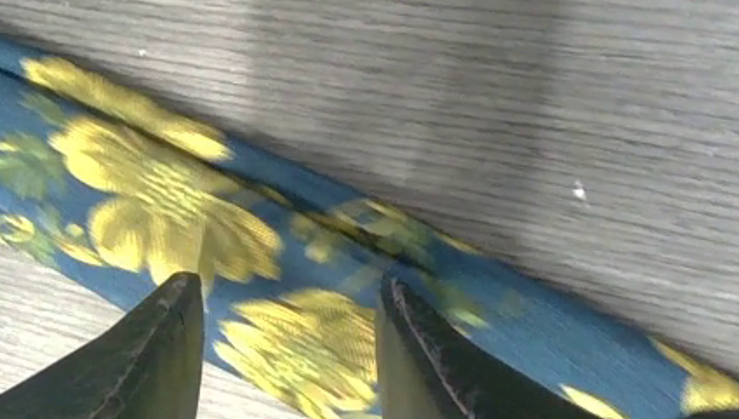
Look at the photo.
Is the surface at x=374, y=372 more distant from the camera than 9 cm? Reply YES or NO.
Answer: YES
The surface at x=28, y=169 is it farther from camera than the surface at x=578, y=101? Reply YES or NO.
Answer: YES
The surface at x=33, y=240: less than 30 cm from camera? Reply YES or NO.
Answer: YES
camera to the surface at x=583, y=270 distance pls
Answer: 14.6 cm
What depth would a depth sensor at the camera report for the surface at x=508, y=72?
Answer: 13.0 cm
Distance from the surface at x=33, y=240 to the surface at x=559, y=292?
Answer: 11.4 cm
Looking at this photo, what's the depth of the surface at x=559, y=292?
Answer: 14.9 cm
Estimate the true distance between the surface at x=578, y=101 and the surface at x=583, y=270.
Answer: 3.4 cm
